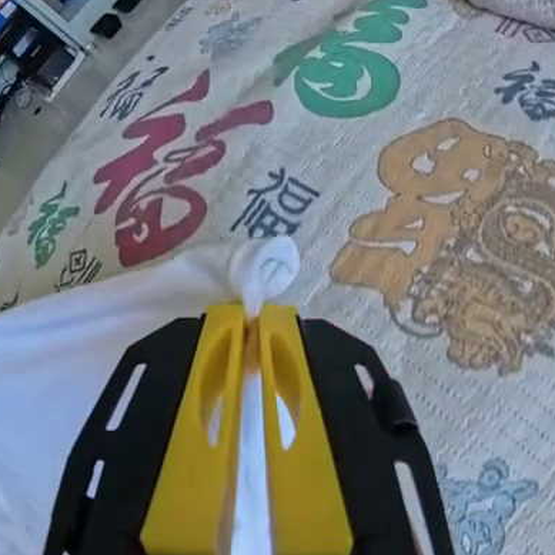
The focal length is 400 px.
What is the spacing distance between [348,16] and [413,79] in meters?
0.104

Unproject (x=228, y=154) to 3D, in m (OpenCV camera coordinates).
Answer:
(-0.044, -0.115, 0.365)

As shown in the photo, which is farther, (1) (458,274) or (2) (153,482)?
(1) (458,274)

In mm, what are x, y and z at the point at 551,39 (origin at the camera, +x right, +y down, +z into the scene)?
(245, -215, 276)

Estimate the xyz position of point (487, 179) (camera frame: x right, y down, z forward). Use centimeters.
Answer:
(15.1, -7.2, 26.4)

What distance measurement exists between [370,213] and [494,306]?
4.36 inches

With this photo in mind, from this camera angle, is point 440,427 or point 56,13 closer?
point 440,427

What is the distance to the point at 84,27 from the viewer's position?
1.561 m

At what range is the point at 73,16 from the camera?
151.4 cm

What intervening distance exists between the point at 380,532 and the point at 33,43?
81.16 inches

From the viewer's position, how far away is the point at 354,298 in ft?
0.902

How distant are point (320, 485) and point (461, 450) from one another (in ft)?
0.617

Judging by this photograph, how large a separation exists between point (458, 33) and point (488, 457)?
1.145ft

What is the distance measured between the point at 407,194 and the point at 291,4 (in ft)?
0.995

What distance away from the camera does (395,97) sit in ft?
1.047

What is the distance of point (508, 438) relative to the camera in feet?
0.663

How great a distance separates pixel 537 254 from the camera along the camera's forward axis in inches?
9.15

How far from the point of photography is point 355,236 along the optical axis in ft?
0.954

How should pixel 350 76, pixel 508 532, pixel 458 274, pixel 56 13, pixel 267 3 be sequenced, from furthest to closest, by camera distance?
pixel 56 13 → pixel 267 3 → pixel 350 76 → pixel 458 274 → pixel 508 532

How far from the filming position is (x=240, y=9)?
46.0 cm

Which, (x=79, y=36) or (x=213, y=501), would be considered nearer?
(x=213, y=501)

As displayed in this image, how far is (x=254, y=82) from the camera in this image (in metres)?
0.390

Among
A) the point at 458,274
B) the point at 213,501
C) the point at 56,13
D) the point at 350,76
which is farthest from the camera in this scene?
the point at 56,13
